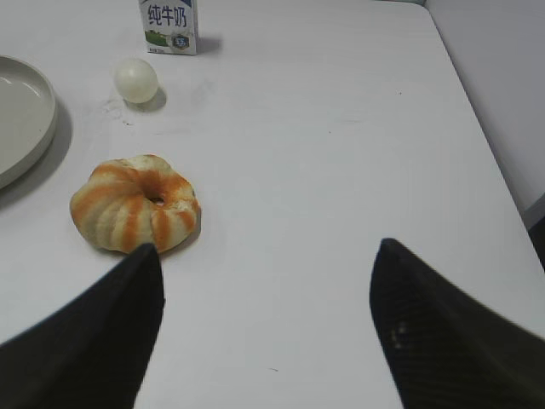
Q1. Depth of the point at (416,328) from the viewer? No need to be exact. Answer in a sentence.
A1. In this image, the depth of the point at (416,328) is roughly 9 centimetres.

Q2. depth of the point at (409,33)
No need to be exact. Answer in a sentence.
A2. Relative to the camera, the point at (409,33) sits at a depth of 62 centimetres.

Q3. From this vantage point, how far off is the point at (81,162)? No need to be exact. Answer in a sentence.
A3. The image puts the point at (81,162) at a depth of 43 centimetres.

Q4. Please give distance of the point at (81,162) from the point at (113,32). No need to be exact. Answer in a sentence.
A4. The distance separating the point at (81,162) and the point at (113,32) is roughly 23 centimetres.

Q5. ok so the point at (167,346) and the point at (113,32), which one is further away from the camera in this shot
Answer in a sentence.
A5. Between the point at (113,32) and the point at (167,346), the one that lies farther from the camera is the point at (113,32).

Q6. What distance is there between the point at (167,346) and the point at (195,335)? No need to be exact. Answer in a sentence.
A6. From the point at (167,346) to the point at (195,335) it is 2 centimetres.

